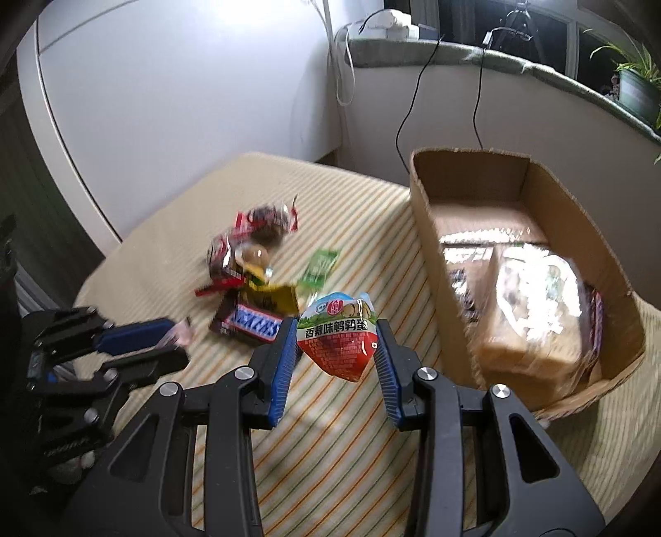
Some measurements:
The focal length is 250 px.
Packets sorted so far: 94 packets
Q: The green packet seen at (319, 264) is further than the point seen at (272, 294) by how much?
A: approx. 3.4 cm
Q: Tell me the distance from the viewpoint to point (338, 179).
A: approx. 32.8 cm
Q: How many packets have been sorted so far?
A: 94 packets
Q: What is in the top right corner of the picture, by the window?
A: It is a potted plant with long, narrow green leaves.
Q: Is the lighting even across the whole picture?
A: No, the white surface at the upper left is bright while the corners and edges are much darker.
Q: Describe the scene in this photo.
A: A black gripper with blue pads holds a small, mostly red packet above a table with a striped cloth. Several wrapped snacks lie in a pile on the cloth, and an open cardboard box holding more packaged food sits on the right. Behind the table are a white surface, some cables and a window ledge.
